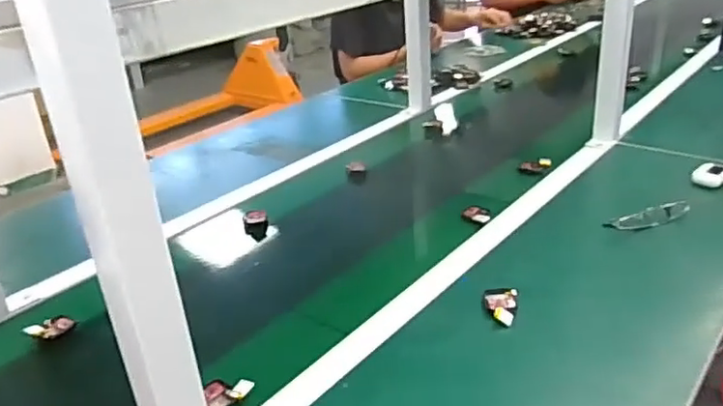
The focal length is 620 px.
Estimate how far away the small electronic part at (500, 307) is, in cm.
74.9
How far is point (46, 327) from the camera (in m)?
0.77
